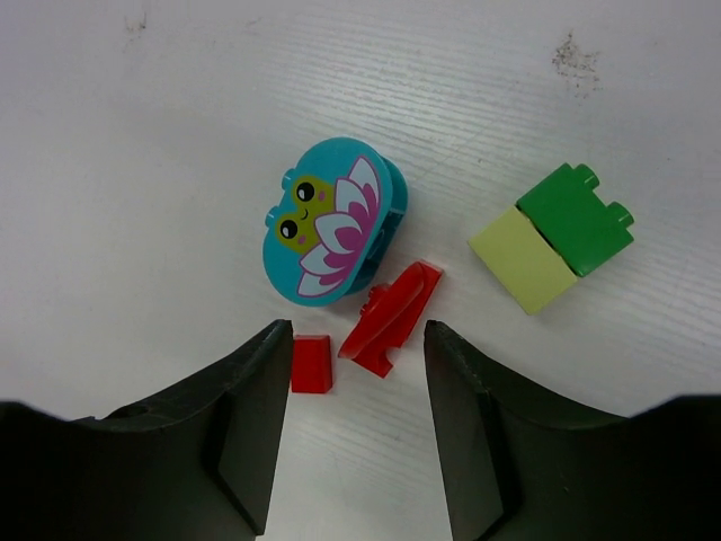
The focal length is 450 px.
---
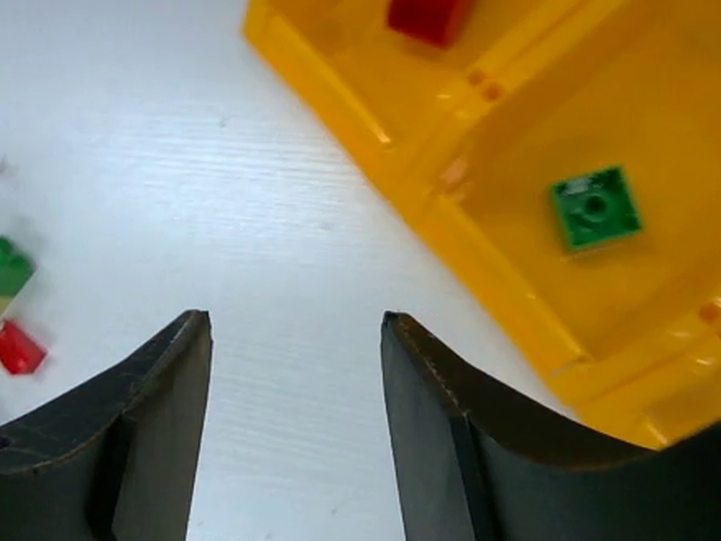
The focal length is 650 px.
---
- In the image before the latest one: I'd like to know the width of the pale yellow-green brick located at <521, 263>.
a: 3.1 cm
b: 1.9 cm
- b: 1.9 cm
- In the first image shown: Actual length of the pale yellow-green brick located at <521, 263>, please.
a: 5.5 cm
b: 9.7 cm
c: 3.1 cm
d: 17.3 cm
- c: 3.1 cm
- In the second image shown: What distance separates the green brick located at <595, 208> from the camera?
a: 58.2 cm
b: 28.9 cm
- b: 28.9 cm
